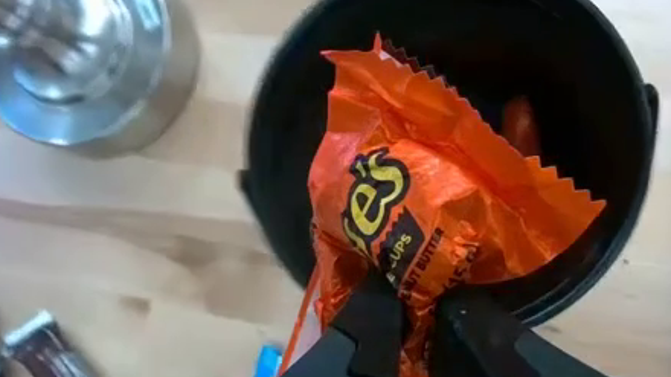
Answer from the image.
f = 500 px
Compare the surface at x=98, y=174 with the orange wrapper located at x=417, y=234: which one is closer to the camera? the orange wrapper located at x=417, y=234
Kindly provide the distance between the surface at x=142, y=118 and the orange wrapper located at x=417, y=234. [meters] 0.259 m
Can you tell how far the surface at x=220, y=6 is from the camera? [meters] 0.333 m
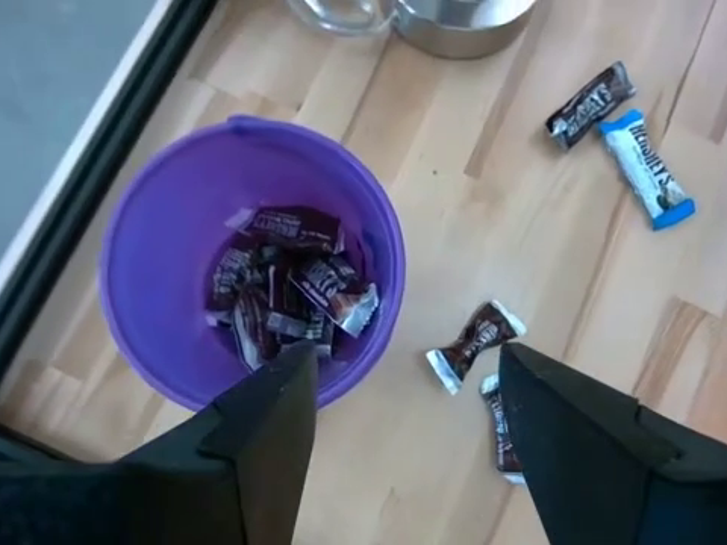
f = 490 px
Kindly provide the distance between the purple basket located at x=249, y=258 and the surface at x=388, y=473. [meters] 0.174 m
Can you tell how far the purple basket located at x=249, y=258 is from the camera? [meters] 0.327 m
